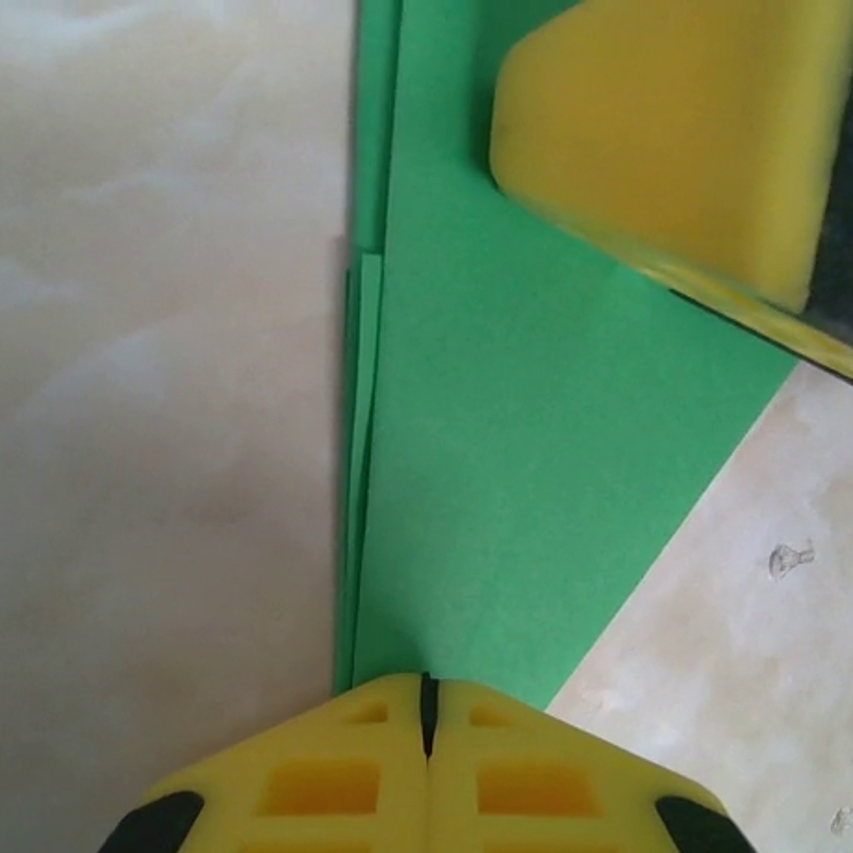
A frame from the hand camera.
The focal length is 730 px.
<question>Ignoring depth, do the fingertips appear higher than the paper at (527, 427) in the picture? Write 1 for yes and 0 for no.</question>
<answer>0.</answer>
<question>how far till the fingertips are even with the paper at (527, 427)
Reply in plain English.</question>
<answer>Projected onto the approach axis, the distance from the fingertips to the paper comes to 1.9 cm.</answer>
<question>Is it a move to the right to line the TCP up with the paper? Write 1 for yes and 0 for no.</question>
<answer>1</answer>
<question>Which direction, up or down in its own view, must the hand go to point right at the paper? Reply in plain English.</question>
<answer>Per the wrist feed, pointing the jaws at the paper needs a move up.</answer>
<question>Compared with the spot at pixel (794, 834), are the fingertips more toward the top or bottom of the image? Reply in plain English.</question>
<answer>The fingertips are nearer the top of the image than the spot at pixel (794, 834).</answer>
